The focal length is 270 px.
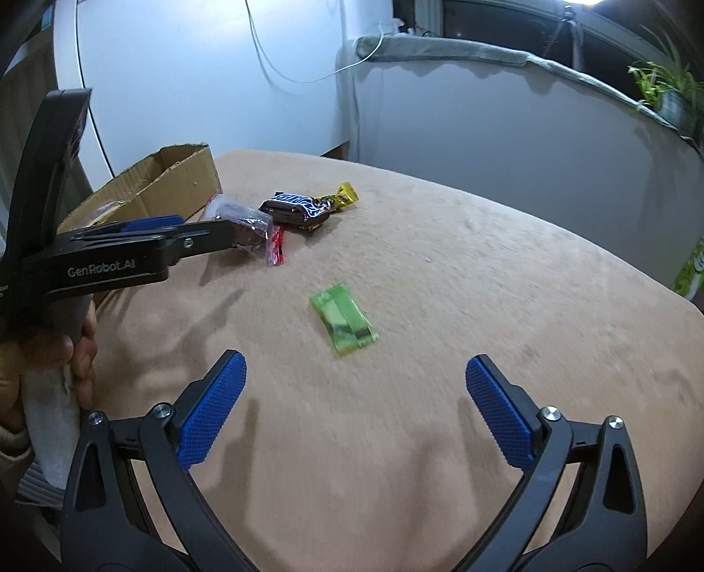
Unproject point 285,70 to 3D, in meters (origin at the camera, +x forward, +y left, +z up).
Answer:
(0.440, 0.144, 0.444)

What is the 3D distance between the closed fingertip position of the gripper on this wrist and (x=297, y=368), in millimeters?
35

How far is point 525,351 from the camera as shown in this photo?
0.13 meters

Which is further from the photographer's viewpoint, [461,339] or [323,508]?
[461,339]

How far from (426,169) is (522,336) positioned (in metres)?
0.63

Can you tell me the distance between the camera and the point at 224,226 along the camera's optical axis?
0.488 ft

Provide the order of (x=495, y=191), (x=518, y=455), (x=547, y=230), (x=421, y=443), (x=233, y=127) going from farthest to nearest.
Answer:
(x=495, y=191), (x=233, y=127), (x=547, y=230), (x=421, y=443), (x=518, y=455)

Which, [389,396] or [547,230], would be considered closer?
[389,396]

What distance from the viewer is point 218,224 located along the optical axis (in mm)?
145

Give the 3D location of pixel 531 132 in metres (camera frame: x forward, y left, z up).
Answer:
(0.443, -0.399, 0.328)

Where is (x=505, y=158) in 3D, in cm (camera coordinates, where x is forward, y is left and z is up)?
(52.3, -36.0, 28.5)

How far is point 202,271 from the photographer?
0.20 meters

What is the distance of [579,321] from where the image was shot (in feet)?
0.47

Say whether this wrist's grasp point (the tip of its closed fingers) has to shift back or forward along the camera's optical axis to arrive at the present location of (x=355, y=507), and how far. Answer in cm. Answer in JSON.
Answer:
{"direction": "back", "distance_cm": 4.1}

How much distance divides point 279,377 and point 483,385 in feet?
0.33

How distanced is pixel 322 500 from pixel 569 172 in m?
0.71

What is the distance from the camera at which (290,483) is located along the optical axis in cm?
9.6

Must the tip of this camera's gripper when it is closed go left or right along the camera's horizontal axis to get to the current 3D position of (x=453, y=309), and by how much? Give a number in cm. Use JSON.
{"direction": "right", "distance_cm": 6.1}

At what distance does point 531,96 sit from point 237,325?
66.7 cm

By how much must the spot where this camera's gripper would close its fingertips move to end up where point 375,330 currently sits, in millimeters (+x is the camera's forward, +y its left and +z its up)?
(25, -12, 7)

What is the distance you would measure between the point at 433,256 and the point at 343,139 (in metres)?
0.67

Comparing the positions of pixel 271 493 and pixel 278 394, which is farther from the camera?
pixel 278 394

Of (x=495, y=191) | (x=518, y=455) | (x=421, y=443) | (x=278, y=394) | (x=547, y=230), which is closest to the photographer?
(x=518, y=455)

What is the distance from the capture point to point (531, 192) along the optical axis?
20.96 inches

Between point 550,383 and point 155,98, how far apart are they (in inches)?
21.70

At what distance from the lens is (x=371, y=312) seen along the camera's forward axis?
0.16 m

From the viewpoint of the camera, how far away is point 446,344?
0.14 meters
